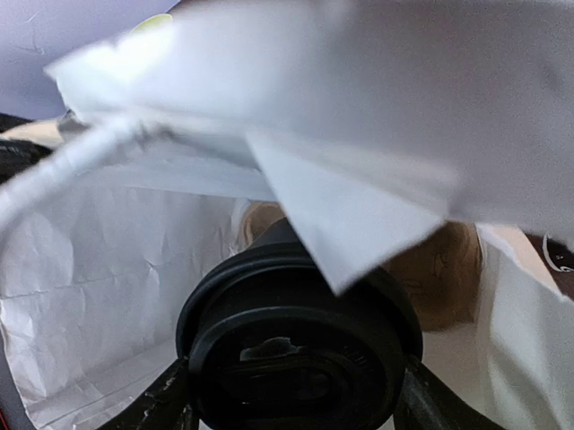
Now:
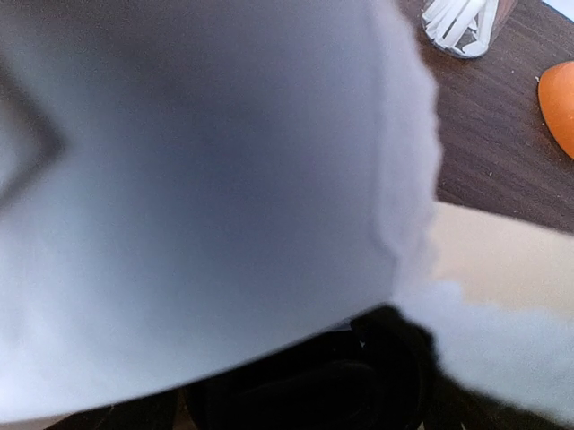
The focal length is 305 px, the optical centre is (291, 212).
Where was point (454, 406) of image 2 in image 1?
on the gripper
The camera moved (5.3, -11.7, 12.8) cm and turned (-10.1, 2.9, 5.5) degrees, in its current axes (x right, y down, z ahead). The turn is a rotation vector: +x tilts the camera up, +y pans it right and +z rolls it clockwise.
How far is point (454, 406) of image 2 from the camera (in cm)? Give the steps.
Match in image 1: it moves with the camera, so can't triangulate
Estimated depth ≈ 6.5 cm
